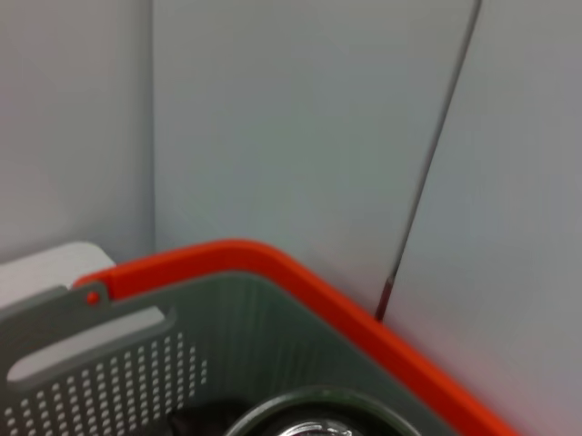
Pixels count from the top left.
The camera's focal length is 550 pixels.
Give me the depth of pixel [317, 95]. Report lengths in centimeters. 38.2 centimeters
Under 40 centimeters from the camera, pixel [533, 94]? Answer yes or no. yes
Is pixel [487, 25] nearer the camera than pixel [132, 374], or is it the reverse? pixel [487, 25]
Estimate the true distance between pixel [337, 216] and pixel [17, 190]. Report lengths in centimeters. 40.2 centimeters
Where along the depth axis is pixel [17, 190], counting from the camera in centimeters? 61.2 centimeters
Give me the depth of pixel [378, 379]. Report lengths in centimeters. 35.4 centimeters
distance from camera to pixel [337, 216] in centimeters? 39.4 centimeters
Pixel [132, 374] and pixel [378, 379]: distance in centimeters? 18.1 centimeters
